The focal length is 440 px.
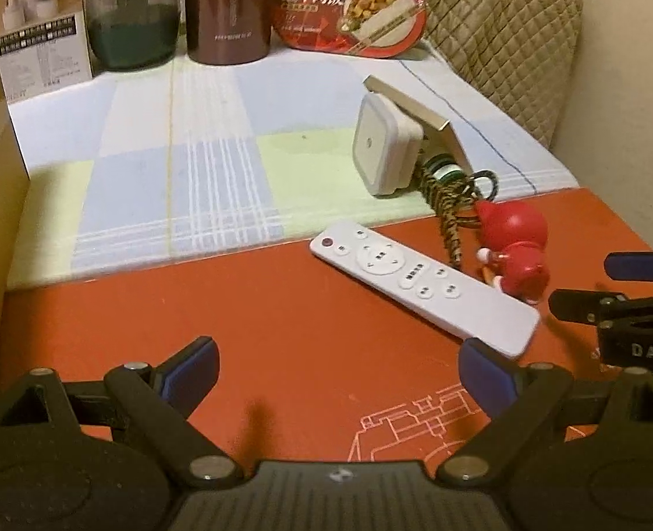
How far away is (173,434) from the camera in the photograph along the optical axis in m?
0.07

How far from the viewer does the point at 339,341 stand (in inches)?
9.27

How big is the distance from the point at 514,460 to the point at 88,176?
0.36 meters

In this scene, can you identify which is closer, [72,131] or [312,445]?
[312,445]

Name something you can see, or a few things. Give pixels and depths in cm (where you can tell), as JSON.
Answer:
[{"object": "small dark bottle", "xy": [439, 171], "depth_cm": 31.1}, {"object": "white square box", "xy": [384, 151], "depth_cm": 29.4}, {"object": "striped cord", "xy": [448, 212]}, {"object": "red meal box", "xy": [352, 11], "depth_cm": 49.5}, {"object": "leaning beige card", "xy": [433, 116], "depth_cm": 28.7}, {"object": "green glass jar", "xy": [134, 8]}]

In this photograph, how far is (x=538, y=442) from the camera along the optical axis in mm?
70

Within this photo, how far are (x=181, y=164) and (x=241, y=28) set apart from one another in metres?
0.24

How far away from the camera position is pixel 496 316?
0.746 feet

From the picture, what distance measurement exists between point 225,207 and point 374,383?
16.4cm

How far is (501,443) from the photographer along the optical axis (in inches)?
2.63

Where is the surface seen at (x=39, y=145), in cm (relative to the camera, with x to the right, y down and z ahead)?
(-28.3, -11.1, 34.6)

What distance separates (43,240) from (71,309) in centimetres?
7.4

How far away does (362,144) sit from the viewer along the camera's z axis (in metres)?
0.33

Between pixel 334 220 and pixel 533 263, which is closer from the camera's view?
pixel 533 263

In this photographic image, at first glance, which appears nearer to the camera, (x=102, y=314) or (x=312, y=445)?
(x=312, y=445)

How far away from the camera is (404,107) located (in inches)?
11.67

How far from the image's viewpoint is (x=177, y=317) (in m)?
0.24

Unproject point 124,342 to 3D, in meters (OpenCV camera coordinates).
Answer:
(-0.112, 0.044, 0.221)
